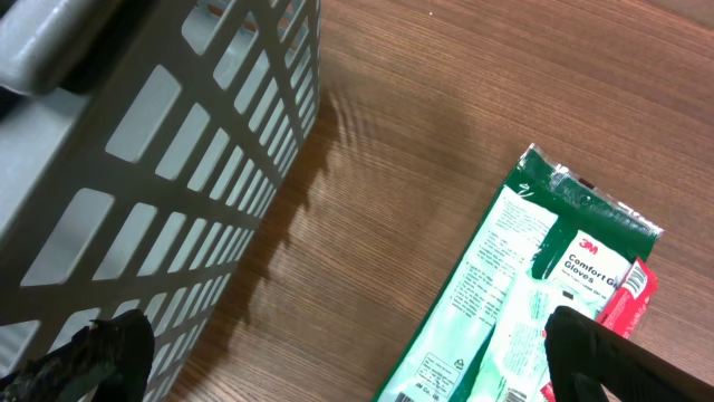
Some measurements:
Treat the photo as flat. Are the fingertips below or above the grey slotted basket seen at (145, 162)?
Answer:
below
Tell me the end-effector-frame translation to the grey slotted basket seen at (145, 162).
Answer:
left: 69 millimetres; up: 32 millimetres; forward: 40 millimetres
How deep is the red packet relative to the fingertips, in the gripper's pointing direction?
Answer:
about 151 millimetres
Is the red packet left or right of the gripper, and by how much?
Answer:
right: 215 millimetres
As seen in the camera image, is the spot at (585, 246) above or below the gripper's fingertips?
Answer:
above
